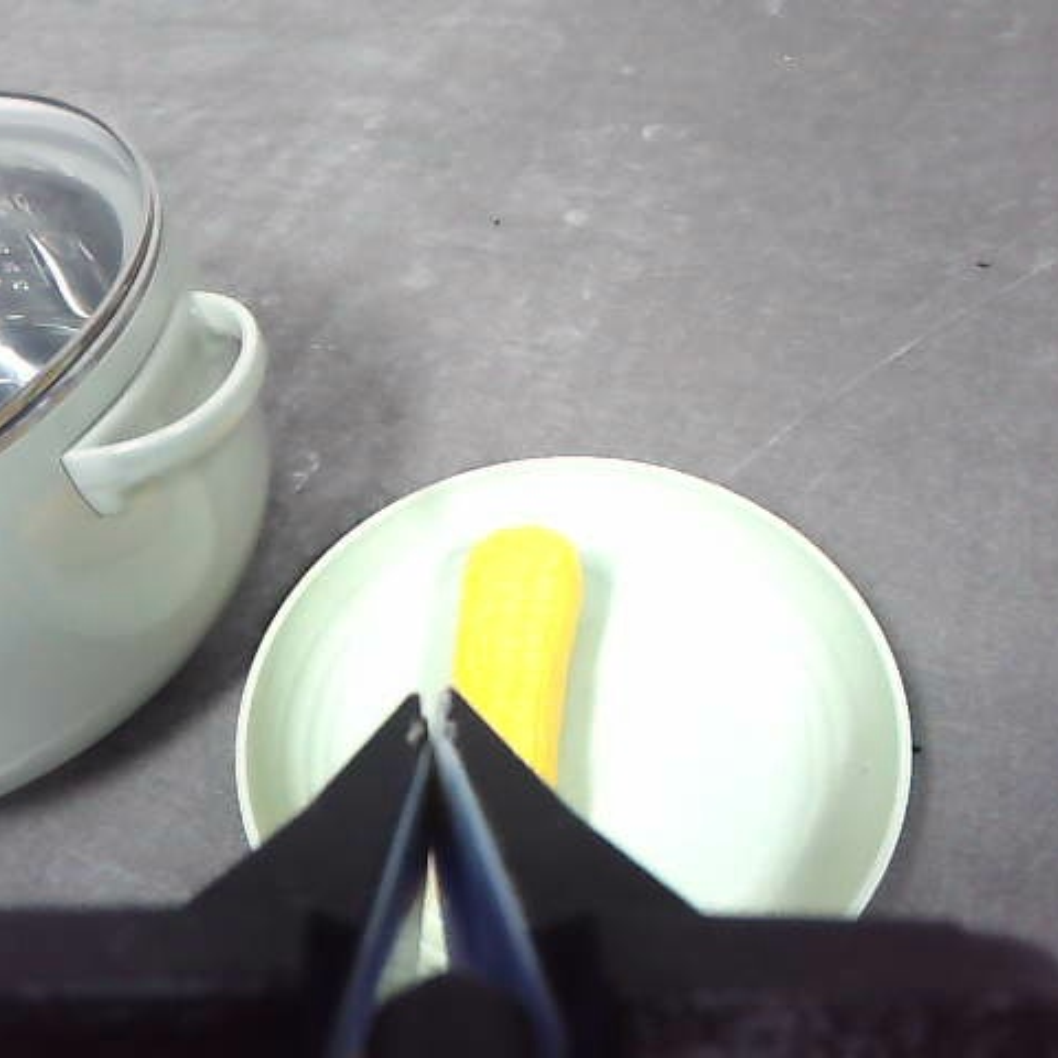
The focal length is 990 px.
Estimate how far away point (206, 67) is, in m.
0.683
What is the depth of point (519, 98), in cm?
59.2
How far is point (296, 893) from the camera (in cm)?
8.1
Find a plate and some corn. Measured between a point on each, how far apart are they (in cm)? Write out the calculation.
Plate: pixel (737, 748), depth ≈ 30.7 cm
Corn: pixel (521, 589), depth ≈ 31.4 cm
Offset across the image ≈ 8.2 cm
Depth offset = 31.4 - 30.7 = 0.7 cm
Distance = √(offset across the image² + depth offset²) = √(8.2² + 0.7²) = 8.2 cm
